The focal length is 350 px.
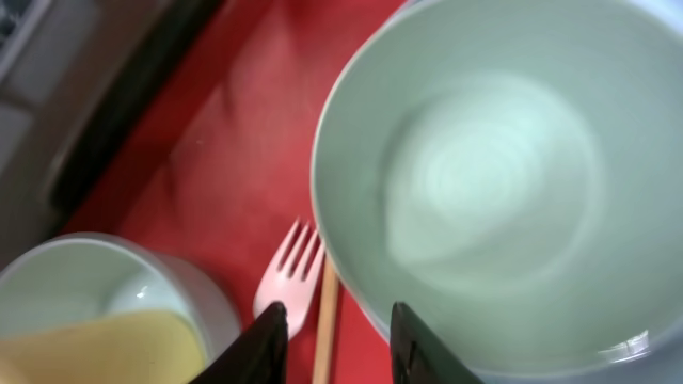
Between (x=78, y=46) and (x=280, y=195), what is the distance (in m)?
0.103

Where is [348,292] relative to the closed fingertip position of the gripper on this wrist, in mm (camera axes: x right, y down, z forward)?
(5, 12, 67)

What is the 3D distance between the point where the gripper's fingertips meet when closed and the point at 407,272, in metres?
0.066

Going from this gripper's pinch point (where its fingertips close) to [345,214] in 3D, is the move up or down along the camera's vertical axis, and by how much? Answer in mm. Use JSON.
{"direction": "up", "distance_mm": 25}

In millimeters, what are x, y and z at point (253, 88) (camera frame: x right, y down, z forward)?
(-43, -52, 175)

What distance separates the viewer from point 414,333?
72 millimetres

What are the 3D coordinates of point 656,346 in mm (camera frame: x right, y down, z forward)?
(122, 59, 132)

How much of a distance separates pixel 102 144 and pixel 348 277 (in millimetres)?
139

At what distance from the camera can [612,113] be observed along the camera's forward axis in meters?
0.139

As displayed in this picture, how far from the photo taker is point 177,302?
0.577 feet

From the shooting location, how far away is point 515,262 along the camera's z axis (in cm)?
14.5

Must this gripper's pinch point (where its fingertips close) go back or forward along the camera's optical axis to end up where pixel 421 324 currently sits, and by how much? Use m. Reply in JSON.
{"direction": "back", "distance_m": 0.018}

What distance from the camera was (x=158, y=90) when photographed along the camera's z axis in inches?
6.88

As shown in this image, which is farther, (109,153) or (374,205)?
(109,153)

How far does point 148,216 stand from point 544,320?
19.5 centimetres

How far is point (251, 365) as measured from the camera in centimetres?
6.1

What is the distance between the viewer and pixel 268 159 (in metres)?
0.172

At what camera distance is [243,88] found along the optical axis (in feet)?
0.578

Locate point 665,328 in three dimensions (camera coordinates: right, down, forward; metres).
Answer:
(0.125, 0.052, 0.132)

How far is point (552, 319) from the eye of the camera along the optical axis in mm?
141

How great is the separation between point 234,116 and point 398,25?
0.322 ft

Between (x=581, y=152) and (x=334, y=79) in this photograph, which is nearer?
(x=581, y=152)

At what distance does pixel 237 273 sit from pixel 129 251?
0.054m

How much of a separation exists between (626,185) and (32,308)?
0.263 m
